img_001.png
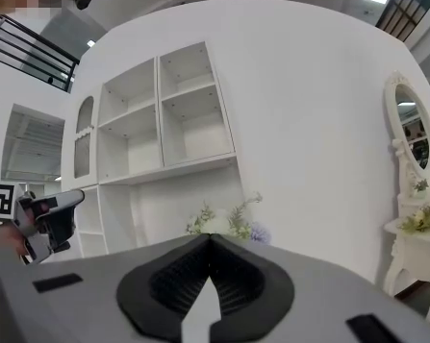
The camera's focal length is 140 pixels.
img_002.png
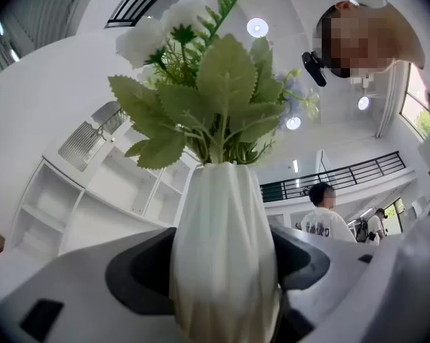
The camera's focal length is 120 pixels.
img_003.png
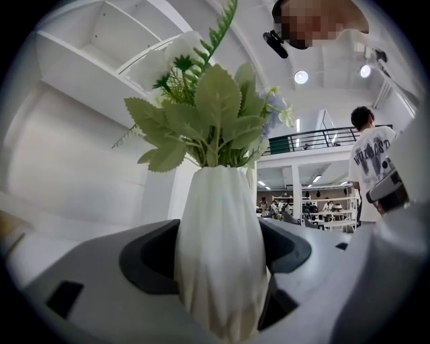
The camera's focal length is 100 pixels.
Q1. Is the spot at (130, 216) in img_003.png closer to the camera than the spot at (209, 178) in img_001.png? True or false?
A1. True.

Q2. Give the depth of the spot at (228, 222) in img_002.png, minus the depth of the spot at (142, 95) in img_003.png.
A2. -14.1 cm.

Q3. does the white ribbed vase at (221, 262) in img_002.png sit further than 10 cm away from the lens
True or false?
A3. False.

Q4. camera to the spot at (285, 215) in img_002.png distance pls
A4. 315.5 cm.

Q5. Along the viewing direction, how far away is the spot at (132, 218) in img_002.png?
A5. 62.9 cm.

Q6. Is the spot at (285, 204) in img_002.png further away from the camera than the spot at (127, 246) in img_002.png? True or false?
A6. True.

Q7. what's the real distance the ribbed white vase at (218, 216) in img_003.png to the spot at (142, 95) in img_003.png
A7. 36.9 cm.

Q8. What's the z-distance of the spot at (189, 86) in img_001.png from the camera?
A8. 82.0 cm.

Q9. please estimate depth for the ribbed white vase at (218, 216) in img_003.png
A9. 6.1 cm.

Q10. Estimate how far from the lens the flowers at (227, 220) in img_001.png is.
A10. 27.1 cm.

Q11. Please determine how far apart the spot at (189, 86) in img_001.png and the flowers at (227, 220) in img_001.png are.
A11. 85.6 cm.

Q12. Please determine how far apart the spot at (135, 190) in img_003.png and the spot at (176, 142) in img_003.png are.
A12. 48.8 cm.

